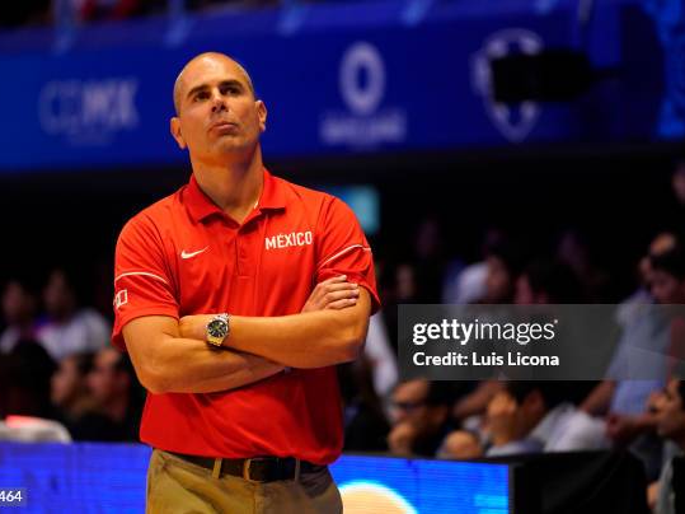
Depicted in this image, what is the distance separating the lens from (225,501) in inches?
336

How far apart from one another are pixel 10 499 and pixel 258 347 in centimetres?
345

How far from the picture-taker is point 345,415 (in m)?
15.0

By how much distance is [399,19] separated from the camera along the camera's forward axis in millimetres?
24049

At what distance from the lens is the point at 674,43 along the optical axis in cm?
1862

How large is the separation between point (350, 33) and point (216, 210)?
613 inches

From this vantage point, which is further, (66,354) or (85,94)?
(85,94)

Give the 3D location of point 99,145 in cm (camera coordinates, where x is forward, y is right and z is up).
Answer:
(2730, -208, 95)

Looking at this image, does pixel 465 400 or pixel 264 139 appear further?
pixel 264 139

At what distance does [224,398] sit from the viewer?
337 inches

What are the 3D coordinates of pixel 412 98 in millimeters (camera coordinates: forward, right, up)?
(23768, 521, 1179)

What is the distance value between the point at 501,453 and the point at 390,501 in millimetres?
1899

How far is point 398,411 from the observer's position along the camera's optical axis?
1514cm

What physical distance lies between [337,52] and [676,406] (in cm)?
1237

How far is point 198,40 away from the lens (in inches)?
1016

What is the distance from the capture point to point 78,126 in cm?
2747

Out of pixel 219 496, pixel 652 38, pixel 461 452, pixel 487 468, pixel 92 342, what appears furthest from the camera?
pixel 92 342

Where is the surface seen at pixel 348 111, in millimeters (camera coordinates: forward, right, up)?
(24485, 49, 1117)

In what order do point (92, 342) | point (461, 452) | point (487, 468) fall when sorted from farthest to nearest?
point (92, 342)
point (461, 452)
point (487, 468)

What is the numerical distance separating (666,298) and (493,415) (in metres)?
1.22

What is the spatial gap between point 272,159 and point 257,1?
1538 mm

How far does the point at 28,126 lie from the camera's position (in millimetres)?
28035

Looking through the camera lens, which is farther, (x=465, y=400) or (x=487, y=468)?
(x=465, y=400)
